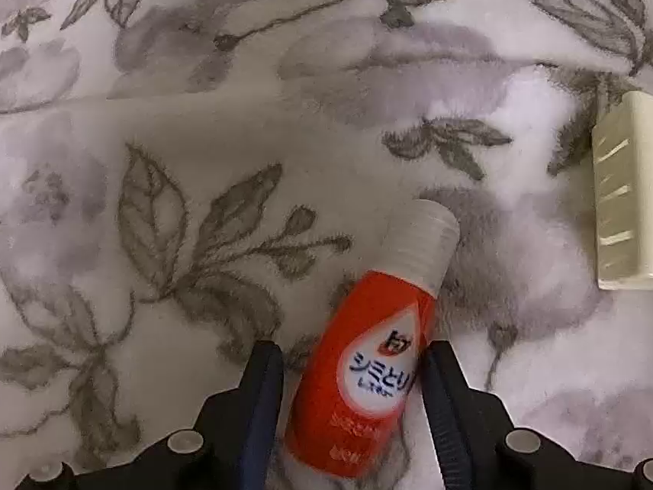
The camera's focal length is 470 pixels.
In this image, is the orange bottle narrower than 4 cm? Return JSON.
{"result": true}
which is nearer, the orange bottle or the floral blanket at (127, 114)
Return JSON.
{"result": "orange bottle"}
